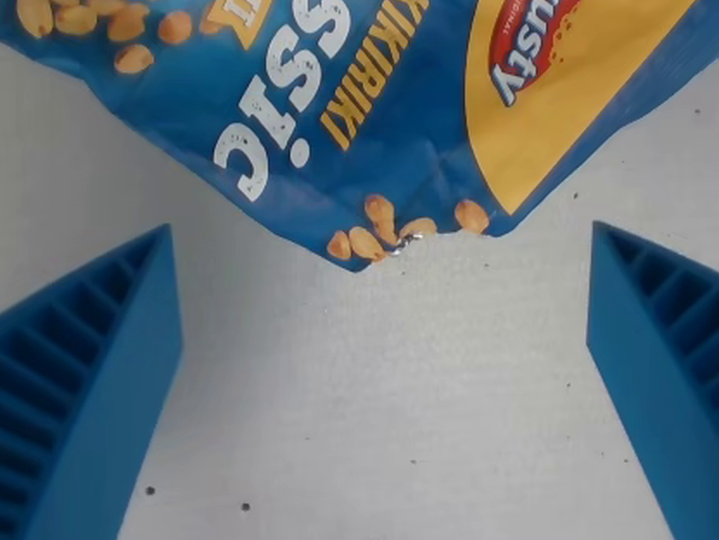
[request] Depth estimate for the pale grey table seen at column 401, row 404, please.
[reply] roughly 0.38 metres
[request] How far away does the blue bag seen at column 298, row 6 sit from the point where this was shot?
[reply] roughly 0.30 metres
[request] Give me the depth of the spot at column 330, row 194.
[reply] roughly 0.31 metres
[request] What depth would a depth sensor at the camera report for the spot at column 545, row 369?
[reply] roughly 0.37 metres
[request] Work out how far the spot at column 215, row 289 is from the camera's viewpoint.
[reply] roughly 0.36 metres
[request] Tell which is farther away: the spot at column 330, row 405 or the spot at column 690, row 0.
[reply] the spot at column 330, row 405
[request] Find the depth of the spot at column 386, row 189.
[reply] roughly 0.31 metres
